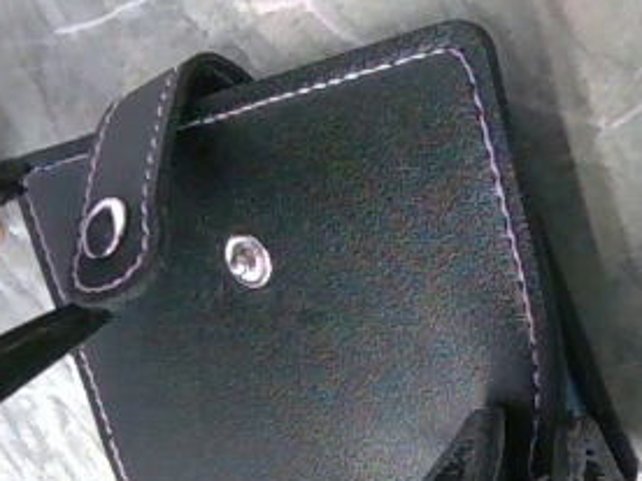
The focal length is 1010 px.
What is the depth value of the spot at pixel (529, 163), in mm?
about 146 millimetres
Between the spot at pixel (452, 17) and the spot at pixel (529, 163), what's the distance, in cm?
about 2.4 centimetres
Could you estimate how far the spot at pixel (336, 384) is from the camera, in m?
about 0.163 metres
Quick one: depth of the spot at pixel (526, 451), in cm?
about 11.7 centimetres
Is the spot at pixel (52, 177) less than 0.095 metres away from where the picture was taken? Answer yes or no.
no
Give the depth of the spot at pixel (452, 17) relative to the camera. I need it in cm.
about 14.8 centimetres
